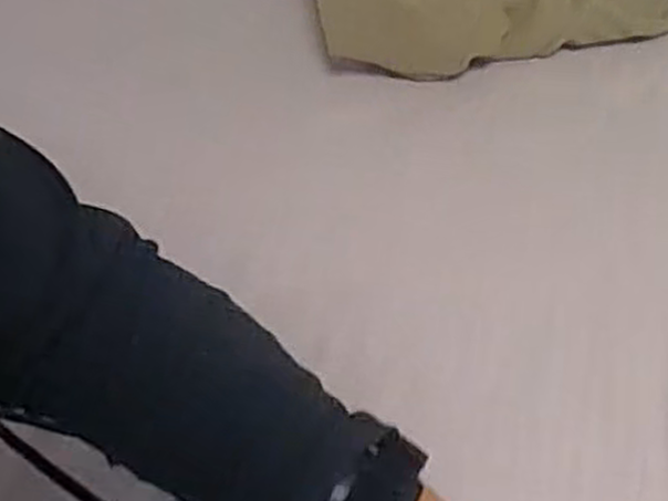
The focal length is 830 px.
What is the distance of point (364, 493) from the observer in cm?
39.6

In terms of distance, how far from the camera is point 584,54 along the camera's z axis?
694 millimetres

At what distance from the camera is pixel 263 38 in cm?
153.5

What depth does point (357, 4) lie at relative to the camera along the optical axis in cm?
63.2

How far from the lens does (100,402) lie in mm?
411

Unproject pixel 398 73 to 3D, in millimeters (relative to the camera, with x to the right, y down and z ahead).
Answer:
(57, -152, 710)

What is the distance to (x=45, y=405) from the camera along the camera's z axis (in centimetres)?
41.7

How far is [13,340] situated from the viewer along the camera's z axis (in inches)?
15.63

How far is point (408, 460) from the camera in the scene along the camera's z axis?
0.400 metres

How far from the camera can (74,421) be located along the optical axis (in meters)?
0.421
